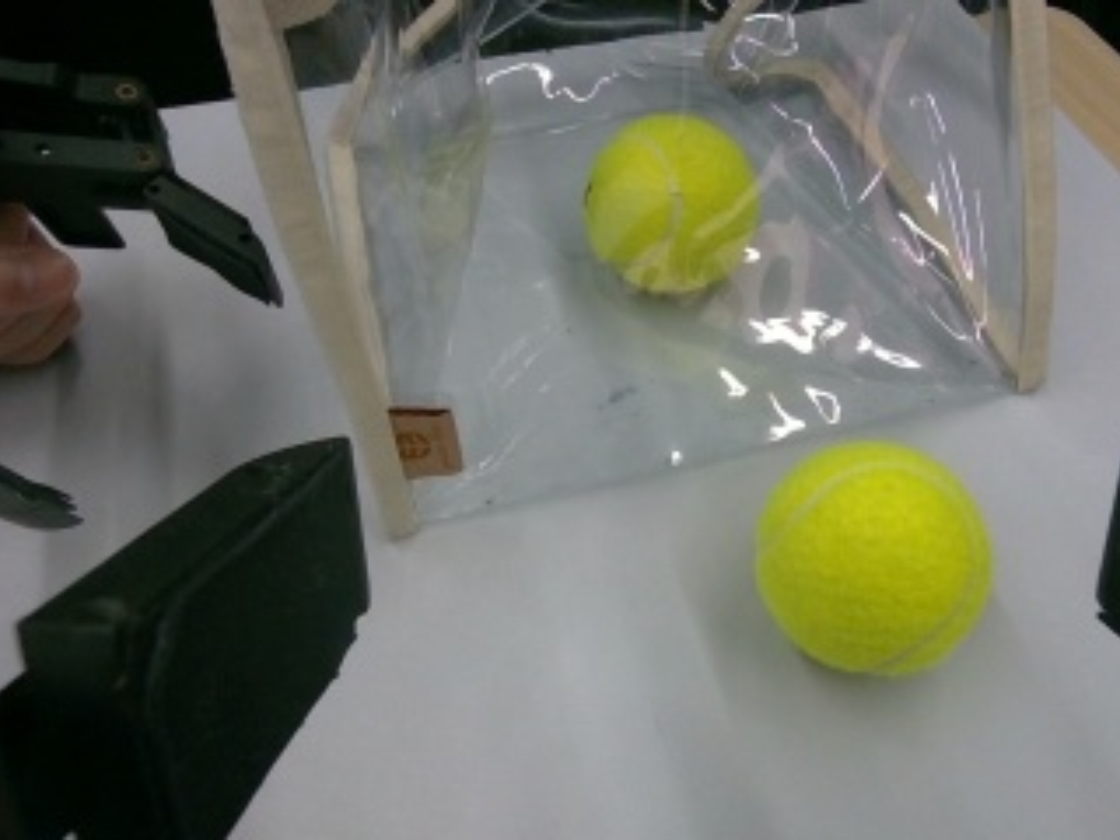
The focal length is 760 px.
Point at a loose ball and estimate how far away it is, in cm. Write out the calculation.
Pixel: (873, 558)
Endpoints: (754, 560), (992, 560)
Size in the image = 992 - 754 = 238 px
True size ≈ 6.4 cm
Distance = focal length · true size / size in the image = 760 · 6.4 / 238 = 20.4 cm
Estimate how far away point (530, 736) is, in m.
0.224
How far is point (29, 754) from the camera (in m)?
0.053
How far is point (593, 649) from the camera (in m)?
0.239
